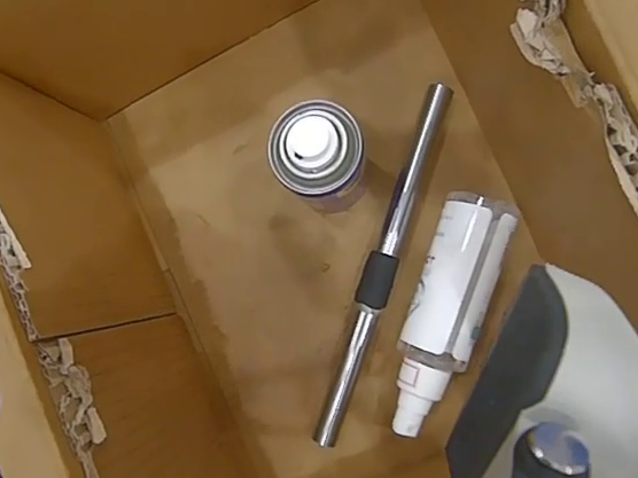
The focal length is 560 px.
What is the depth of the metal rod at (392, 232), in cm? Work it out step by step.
Actual size ~ 22.7 cm
Opposite edges: (322, 445), (442, 84)
Apparent size = sqrt((442 - 322)**2 + (445 - 84)**2) = 380 px
Distance = focal length * actual size / apparent size = 560 * 22.7 / 380 = 33.5 cm
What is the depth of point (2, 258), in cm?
23.4
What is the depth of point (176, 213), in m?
0.379
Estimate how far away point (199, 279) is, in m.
0.375
